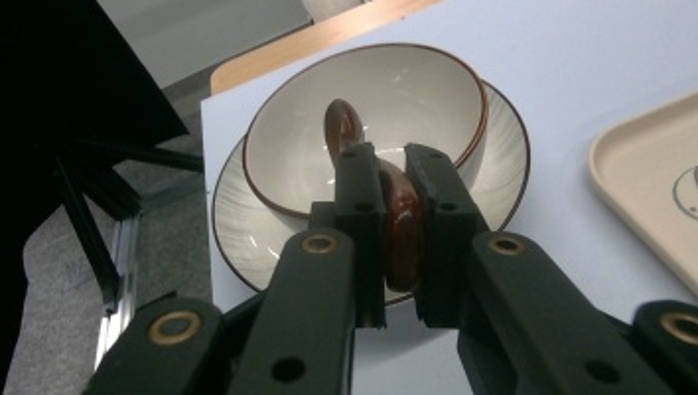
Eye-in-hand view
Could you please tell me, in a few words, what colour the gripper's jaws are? Black
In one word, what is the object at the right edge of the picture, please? Tray
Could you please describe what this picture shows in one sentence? A black robotic gripper holds a shiny brown spoon over a cream bowl with a brown rim, which sits on a plate-like dish on a white table, with part of a beige tray to the right.
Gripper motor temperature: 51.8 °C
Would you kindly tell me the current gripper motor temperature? The gripper motor temperature is 51.8 °C.
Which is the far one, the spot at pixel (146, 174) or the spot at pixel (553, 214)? the spot at pixel (146, 174)
